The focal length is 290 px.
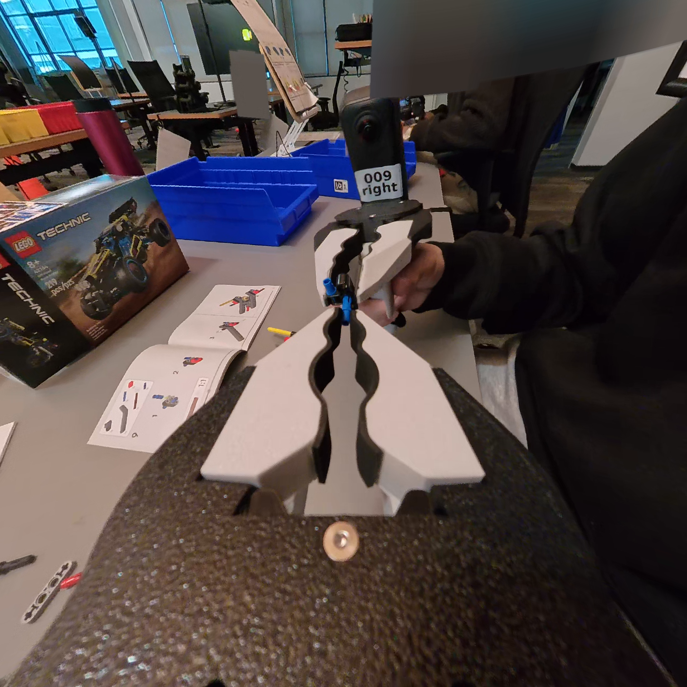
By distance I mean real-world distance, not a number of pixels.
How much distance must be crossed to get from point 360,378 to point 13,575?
284mm

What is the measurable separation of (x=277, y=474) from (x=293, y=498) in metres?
0.172

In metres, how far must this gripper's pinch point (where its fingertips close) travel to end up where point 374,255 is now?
0.047

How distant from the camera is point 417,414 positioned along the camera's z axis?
7.9cm

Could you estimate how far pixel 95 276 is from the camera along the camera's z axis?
13.48 inches

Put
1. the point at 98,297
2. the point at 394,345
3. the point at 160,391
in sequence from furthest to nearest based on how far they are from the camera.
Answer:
the point at 98,297 > the point at 160,391 > the point at 394,345

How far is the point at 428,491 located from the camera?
0.206 feet

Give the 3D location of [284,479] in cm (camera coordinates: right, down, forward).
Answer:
(-1.4, 3.1, 6.7)

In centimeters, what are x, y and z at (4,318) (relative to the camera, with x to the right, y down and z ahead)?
(-32.3, -2.4, 27.5)

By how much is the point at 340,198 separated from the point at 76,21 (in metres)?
7.213

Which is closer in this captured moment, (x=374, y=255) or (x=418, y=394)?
(x=418, y=394)

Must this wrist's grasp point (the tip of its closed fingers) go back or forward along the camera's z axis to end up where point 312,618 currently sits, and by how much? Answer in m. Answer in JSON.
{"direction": "back", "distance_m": 0.111}

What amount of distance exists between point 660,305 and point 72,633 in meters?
0.339

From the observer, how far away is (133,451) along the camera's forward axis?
0.256 m

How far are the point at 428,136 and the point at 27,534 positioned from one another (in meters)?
1.257

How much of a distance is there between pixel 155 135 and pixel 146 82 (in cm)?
167.8

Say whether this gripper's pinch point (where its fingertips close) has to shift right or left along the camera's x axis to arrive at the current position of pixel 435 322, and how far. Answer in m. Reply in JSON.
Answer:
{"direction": "right", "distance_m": 0.115}

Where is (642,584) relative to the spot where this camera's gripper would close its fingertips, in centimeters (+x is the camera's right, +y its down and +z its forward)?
(17.8, 15.8, 1.9)

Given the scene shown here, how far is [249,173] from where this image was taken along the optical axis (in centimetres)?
64.6

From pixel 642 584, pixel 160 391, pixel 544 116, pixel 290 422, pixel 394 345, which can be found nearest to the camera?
pixel 290 422

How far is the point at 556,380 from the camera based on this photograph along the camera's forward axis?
268 millimetres

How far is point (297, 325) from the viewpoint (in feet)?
1.222

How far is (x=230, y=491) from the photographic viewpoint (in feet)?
0.201

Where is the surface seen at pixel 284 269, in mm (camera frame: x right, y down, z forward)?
(-96, -121, 473)

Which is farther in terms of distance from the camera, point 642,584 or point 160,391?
point 160,391

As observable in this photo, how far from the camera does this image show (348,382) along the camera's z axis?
0.301 meters
